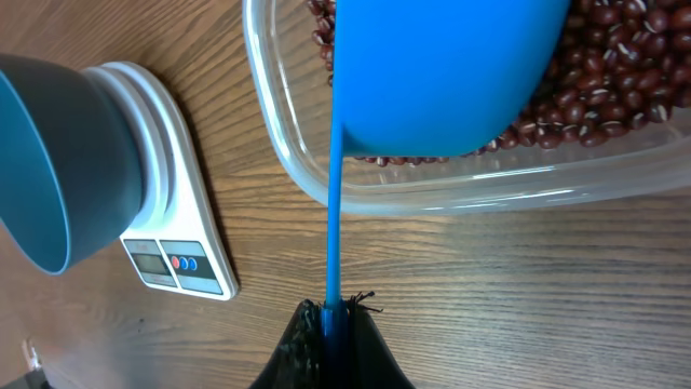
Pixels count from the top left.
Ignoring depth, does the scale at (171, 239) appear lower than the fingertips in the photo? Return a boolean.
False.
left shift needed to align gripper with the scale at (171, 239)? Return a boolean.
True
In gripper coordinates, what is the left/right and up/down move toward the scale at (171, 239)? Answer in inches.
Left by 6 inches; down by 4 inches.
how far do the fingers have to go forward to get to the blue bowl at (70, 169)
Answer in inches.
5 inches.
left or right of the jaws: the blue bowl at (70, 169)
Left.
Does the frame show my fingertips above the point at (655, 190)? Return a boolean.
False.
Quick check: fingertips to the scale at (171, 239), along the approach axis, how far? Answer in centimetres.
20 centimetres.
